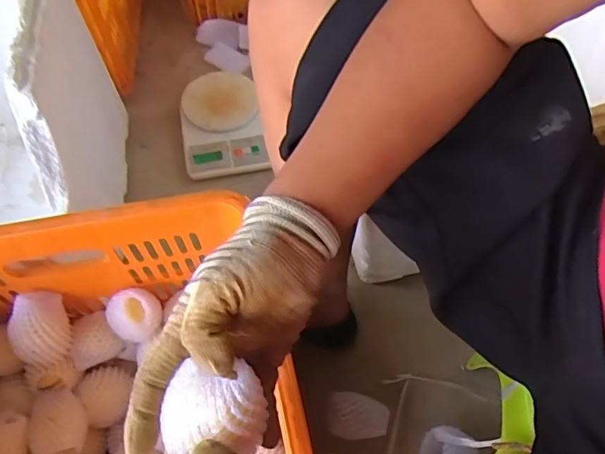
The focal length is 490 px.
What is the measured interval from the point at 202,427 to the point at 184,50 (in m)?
0.941

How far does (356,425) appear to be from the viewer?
2.042 ft

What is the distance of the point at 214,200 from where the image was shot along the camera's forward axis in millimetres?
481

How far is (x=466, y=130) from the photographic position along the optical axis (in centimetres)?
38.2

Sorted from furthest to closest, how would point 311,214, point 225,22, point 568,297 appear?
point 225,22
point 568,297
point 311,214

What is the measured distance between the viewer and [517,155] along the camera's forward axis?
382 mm

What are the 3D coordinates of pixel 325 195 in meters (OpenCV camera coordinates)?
(0.016, -0.018, 0.317)

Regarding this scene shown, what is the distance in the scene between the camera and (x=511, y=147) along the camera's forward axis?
1.255 feet

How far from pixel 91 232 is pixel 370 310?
0.401 metres

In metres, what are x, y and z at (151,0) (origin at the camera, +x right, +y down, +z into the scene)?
(-0.310, -0.462, 1.112)

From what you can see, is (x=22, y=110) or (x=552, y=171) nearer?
(x=552, y=171)

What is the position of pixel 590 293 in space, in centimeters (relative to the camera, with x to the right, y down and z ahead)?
(20.0, 4.6, 33.0)

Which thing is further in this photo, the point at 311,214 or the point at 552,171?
the point at 552,171

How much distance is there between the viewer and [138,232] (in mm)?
491

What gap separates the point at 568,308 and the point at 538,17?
195mm

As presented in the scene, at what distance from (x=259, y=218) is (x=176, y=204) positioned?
19.9 centimetres

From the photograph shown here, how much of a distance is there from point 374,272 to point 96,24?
24.62 inches

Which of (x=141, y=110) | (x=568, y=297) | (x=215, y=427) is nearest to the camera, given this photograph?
(x=215, y=427)

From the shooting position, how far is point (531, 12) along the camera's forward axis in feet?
0.986

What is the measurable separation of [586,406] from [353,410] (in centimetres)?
36.4

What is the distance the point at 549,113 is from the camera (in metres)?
0.384

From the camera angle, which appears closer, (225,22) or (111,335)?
(111,335)

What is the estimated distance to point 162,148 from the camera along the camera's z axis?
36.76 inches
